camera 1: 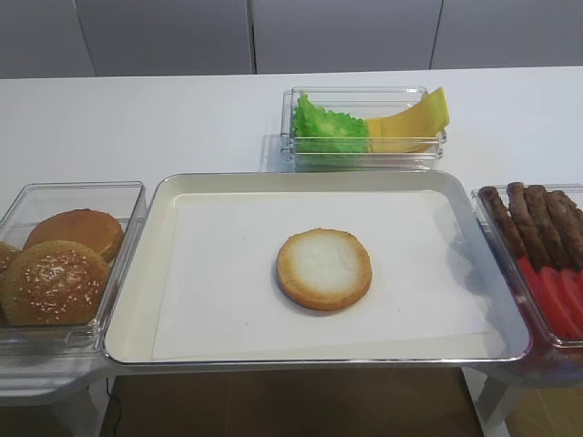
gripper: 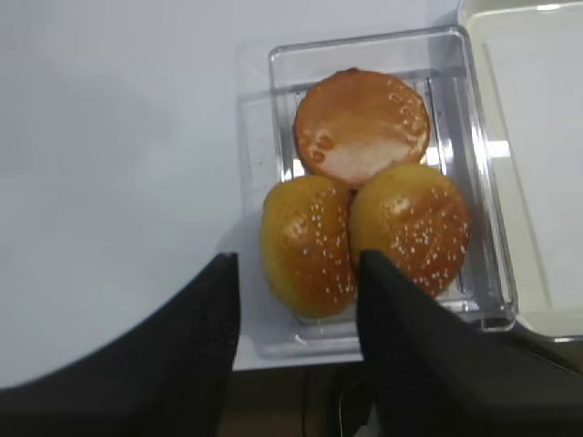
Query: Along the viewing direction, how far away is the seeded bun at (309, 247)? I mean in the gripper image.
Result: 251 millimeters
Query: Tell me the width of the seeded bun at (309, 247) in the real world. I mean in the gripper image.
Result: 53 millimeters
